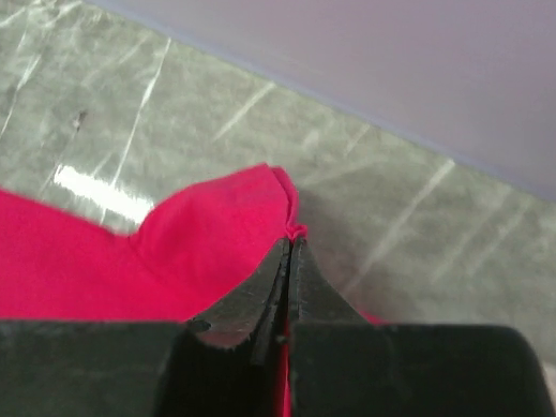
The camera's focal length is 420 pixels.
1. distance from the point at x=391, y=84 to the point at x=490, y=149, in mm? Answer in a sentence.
I get 87 millimetres.
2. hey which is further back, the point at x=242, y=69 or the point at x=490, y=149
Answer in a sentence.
The point at x=242, y=69 is deeper.
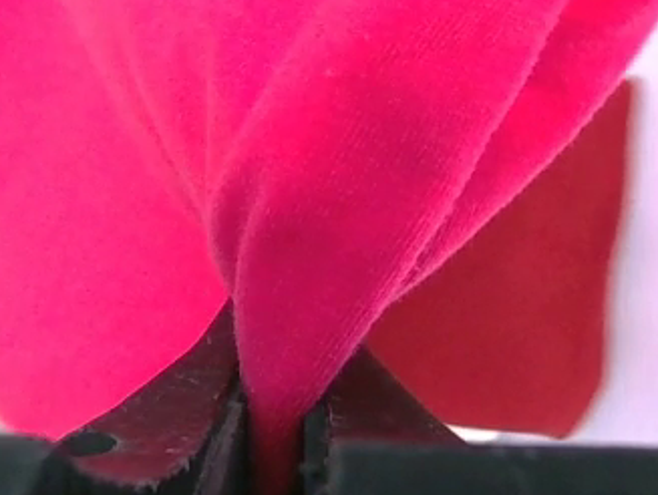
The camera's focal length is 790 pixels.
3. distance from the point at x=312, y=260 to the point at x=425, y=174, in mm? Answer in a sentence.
I get 18 millimetres.
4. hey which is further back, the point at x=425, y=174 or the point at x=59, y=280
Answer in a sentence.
The point at x=59, y=280 is deeper.
